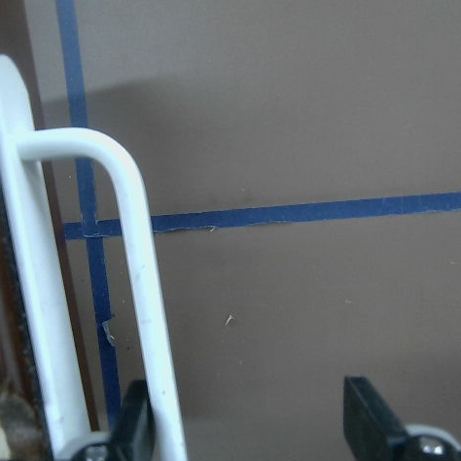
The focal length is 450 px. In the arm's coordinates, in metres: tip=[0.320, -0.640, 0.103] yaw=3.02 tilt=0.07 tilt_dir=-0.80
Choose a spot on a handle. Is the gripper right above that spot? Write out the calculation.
Handle: pixel (151, 310)
Going straight down, the gripper lands at: (245, 324)
Gap right in the image ≈ -0.027 m
Gap up in the image ≈ 0.039 m
Image right, in the arm's axes = (cos(yaw), sin(yaw)) = (cos(3.02), sin(3.02)) = (-0.993, 0.121)
Image up, in the arm's axes = (-sin(yaw), cos(yaw)) = (-0.121, -0.993)
Move = gap right × image right + gap up × image up = -0.027 × (-0.993, 0.121) + 0.039 × (-0.121, -0.993) = (0.022, -0.042) m
Goal = tip + move = (0.320, -0.640) + (0.022, -0.042) = (0.342, -0.682) m
Distance to move = √(0.022² + (-0.042)²) = 0.047 m
Lined up (within 0.02 m)? 0.047 ≥ 0.02, so no
